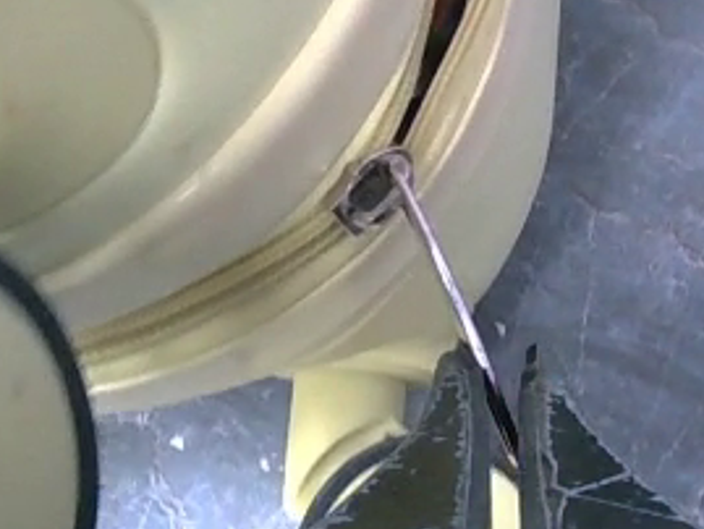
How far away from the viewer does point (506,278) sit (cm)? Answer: 26.4 cm
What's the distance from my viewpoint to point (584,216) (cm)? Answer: 26.1 cm
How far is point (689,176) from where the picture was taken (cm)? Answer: 25.4 cm
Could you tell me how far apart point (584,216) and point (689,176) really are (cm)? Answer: 2.9 cm
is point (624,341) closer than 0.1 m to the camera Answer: No
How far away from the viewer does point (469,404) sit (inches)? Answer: 4.6 in
